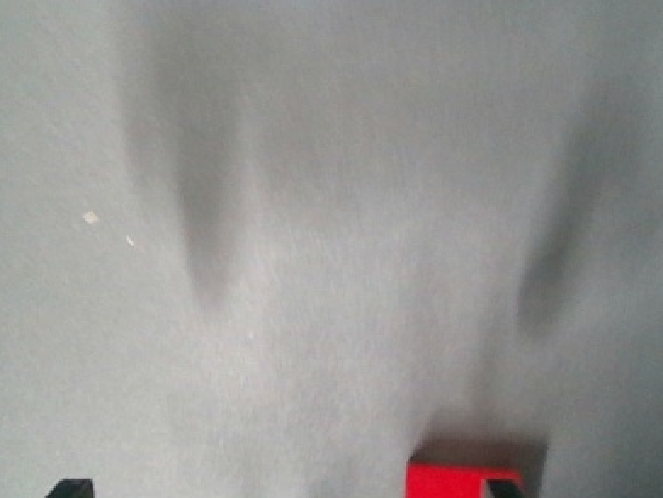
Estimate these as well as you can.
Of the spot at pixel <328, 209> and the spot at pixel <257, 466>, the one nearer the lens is the spot at pixel <328, 209>.
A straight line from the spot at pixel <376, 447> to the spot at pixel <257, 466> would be 3.9 cm long.
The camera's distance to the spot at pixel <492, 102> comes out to 15.4 cm.
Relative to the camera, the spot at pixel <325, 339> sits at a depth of 18.5 cm.
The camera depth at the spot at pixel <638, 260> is 16.6 cm.
